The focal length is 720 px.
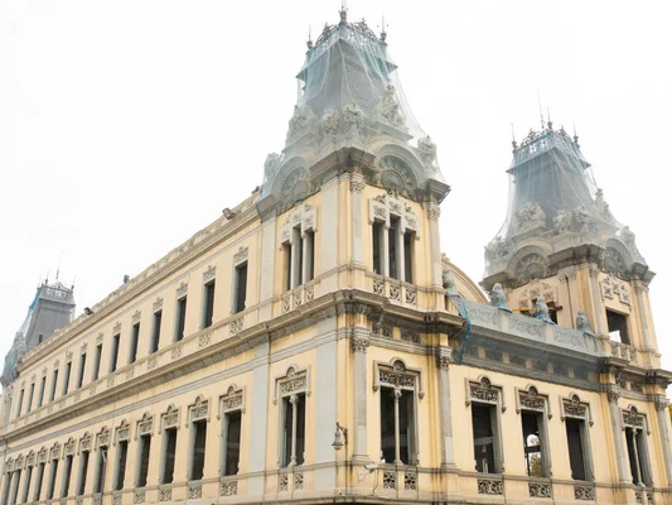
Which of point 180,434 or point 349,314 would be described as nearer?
point 349,314

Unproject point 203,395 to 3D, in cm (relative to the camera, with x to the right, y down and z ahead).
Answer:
(-457, 494, 2472)

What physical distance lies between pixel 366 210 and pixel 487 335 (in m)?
5.67

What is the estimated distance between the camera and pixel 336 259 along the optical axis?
20158 millimetres

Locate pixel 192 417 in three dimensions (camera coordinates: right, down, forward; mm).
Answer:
(-5026, 5752, 25014)

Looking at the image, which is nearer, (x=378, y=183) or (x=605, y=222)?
(x=378, y=183)

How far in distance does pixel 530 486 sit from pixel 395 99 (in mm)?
12957

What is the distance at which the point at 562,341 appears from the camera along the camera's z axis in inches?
993

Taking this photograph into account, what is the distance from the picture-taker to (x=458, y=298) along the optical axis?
2232 cm

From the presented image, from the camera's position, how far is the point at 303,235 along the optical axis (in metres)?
21.9

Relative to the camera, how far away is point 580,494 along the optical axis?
75.9ft

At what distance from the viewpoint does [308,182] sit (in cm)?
2229

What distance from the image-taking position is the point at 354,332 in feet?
62.1

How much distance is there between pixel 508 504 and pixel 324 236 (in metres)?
9.45

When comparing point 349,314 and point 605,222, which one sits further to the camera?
point 605,222

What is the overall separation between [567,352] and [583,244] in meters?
4.93

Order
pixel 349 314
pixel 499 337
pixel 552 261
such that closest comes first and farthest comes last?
pixel 349 314, pixel 499 337, pixel 552 261

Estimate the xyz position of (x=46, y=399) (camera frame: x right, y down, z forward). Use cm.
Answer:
(-1648, 834, 4054)

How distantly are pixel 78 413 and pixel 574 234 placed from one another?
24204 millimetres

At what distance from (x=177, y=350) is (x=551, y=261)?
1516 centimetres

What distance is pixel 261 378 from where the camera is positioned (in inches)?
860

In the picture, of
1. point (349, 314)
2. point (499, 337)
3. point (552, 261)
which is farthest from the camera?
point (552, 261)

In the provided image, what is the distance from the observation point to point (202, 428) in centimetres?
2483
